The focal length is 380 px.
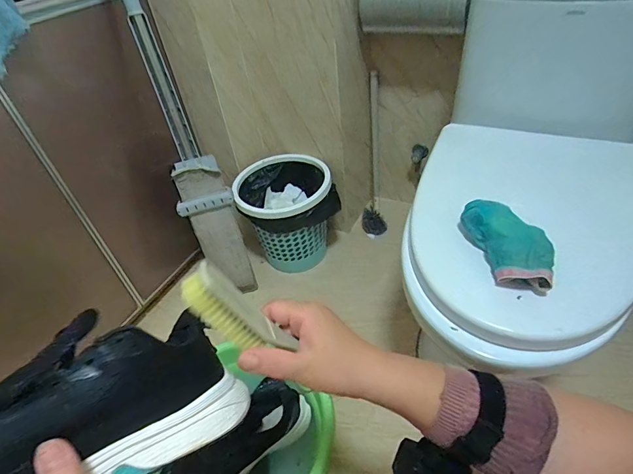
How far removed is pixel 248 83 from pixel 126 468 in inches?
37.03

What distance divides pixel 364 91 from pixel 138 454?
0.977 meters

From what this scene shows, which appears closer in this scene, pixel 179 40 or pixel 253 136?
pixel 179 40

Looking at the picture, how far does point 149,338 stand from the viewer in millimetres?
301

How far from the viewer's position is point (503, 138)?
77.1 centimetres

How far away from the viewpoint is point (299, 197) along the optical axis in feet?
3.680

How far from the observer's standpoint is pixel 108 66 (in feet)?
2.885

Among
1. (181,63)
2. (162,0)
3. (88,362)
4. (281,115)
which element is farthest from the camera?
(281,115)

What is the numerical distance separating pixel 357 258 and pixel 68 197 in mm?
781

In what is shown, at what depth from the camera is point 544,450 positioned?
0.928 ft

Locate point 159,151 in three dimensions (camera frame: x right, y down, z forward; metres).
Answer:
(-0.413, -0.226, 0.994)

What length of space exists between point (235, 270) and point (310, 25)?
2.079ft

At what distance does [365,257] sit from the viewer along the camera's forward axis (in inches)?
47.13

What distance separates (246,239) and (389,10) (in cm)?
70.4

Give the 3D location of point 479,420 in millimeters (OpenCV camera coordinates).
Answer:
(128, 145, 297)

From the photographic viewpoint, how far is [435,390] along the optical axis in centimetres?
30.9

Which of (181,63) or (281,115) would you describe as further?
(281,115)

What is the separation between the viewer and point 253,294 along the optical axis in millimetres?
1085

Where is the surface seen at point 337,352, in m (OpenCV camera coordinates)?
(0.018, 0.099, 0.324)

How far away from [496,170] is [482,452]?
705 millimetres

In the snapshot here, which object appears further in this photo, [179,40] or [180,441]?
[179,40]

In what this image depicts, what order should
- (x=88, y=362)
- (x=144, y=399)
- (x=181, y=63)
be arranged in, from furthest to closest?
1. (x=181, y=63)
2. (x=144, y=399)
3. (x=88, y=362)

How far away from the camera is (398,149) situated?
1.156 m
